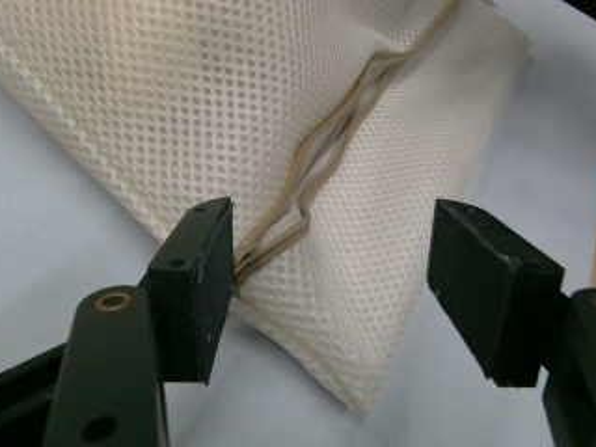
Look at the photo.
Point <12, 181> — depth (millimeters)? 147 mm
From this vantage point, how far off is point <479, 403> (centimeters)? 16.1 cm
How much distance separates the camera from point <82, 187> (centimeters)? 15.3 cm
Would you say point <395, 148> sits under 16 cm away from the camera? No
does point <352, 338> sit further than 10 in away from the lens No
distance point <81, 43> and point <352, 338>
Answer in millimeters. 149 mm
